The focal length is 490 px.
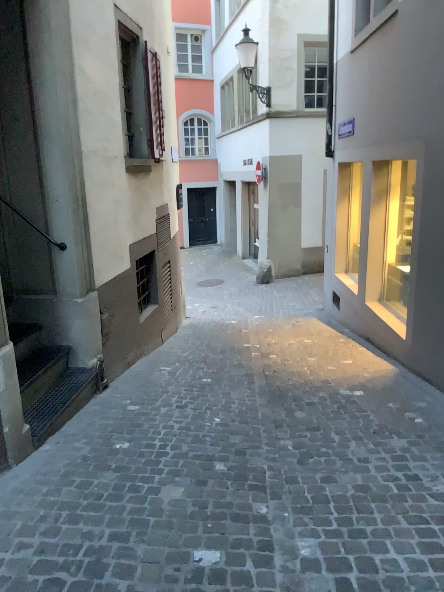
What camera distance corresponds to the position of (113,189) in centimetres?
448

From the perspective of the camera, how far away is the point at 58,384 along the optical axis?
11.9 ft

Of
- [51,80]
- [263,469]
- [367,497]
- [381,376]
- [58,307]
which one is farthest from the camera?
[381,376]

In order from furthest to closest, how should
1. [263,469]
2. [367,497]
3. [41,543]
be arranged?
1. [263,469]
2. [367,497]
3. [41,543]

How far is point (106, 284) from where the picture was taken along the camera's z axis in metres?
4.53

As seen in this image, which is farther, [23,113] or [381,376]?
[381,376]

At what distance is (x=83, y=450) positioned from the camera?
2.95 m

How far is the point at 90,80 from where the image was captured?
394cm

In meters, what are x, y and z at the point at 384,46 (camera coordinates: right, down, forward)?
(1.62, -2.42, 4.90)

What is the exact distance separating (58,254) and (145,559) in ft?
8.07

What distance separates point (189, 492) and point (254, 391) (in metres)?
1.85

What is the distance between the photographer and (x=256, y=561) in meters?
2.03

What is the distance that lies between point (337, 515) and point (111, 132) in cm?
361

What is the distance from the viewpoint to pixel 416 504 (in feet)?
7.86

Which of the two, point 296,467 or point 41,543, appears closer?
point 41,543

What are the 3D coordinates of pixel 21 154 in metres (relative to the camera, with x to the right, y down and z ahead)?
(-1.52, -1.02, 3.73)

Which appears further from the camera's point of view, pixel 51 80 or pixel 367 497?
pixel 51 80

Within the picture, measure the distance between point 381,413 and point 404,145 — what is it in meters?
2.56

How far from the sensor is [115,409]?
145 inches

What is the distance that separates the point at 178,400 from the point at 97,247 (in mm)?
1430

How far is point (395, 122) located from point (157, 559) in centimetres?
435

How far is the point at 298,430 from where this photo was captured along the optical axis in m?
3.39

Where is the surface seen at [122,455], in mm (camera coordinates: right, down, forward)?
(-585, 987, 2920)
